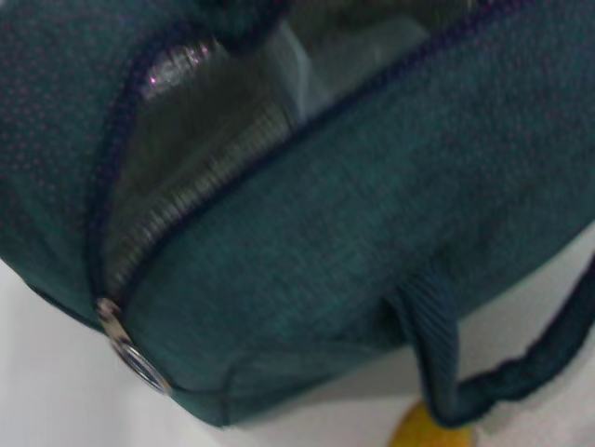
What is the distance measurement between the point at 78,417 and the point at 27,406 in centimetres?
3.6

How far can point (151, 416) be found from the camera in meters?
0.301

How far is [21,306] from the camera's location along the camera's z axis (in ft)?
1.192

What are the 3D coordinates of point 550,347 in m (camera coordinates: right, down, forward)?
(0.095, 0.047, 0.219)

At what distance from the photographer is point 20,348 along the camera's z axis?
0.347 m

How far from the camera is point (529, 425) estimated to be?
0.792 ft

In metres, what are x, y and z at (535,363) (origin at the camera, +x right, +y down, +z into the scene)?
(0.089, 0.053, 0.218)

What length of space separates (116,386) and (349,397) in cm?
13.2

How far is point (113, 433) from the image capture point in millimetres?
301

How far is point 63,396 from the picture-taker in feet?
1.050

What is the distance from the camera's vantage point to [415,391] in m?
0.268

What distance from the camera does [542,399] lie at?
0.243 metres

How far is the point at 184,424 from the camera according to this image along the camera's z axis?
0.962 ft

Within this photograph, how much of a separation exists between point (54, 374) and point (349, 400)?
0.573ft

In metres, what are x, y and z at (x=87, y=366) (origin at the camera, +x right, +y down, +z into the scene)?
(-0.124, 0.081, 0.326)
